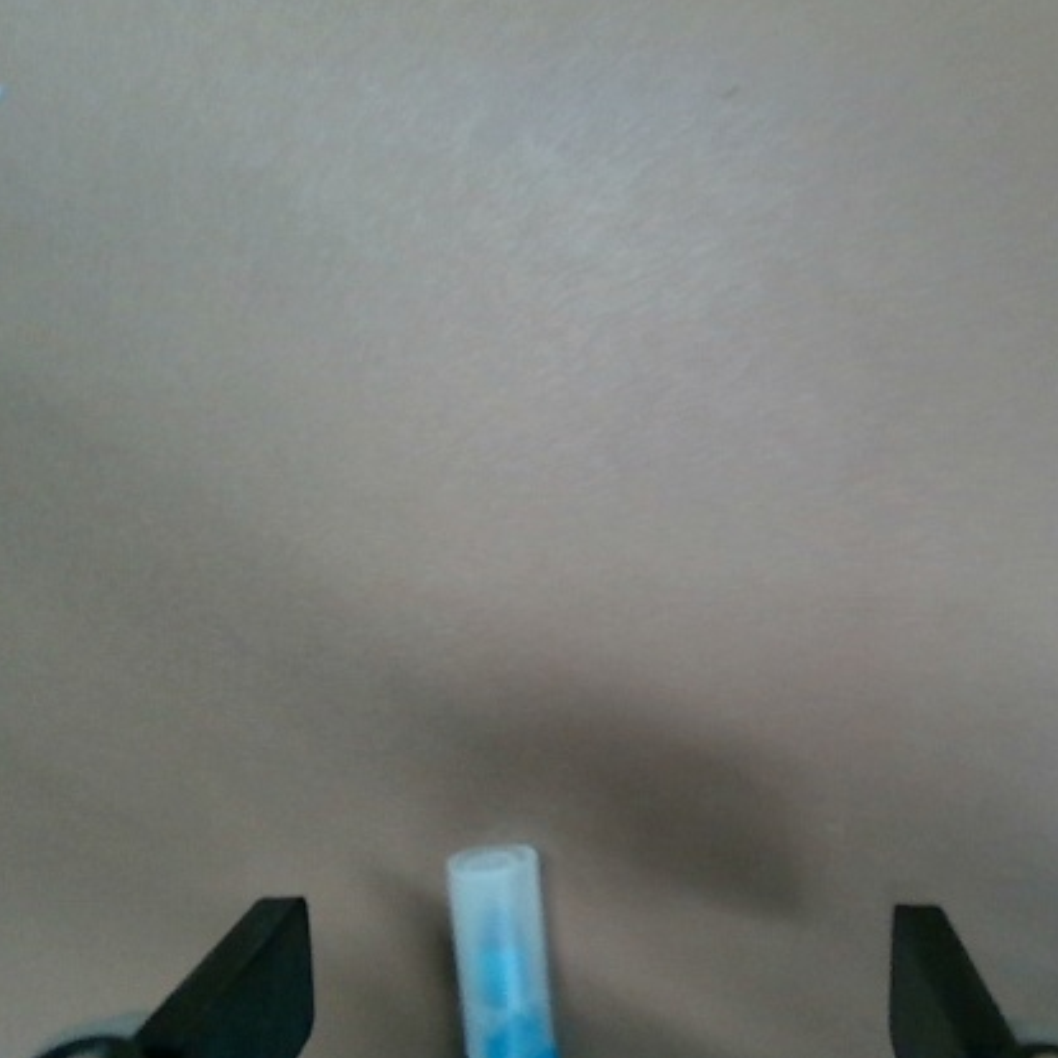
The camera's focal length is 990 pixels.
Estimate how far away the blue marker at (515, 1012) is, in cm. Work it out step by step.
Real size ≈ 1.5 cm
Opposite edges: (464, 1018), (550, 1009)
Size in pixels = √((550 - 464)² + (1018 - 1009)²) = 86 px
Distance from the camera = focal length × real size / size in pixels = 990 × 1.5 / 86 = 17.3 cm
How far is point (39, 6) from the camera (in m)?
0.173
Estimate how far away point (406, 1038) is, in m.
0.179
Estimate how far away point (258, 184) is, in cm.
17.2
